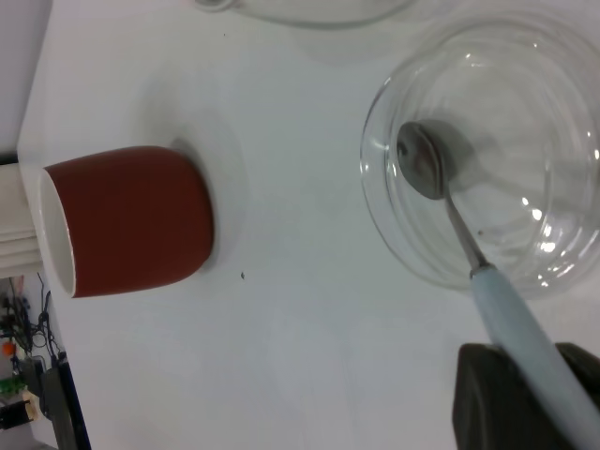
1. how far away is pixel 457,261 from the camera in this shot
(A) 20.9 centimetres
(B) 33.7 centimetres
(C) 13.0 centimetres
(A) 20.9 centimetres
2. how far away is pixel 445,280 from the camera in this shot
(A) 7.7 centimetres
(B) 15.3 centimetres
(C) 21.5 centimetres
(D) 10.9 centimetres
(C) 21.5 centimetres
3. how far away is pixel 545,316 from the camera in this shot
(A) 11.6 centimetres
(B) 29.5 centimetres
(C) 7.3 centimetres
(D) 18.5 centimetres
(D) 18.5 centimetres
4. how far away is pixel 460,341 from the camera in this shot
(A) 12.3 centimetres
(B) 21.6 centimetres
(B) 21.6 centimetres
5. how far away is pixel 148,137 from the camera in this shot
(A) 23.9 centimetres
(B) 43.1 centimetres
(B) 43.1 centimetres
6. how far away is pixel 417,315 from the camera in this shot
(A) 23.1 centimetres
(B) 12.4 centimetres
(A) 23.1 centimetres
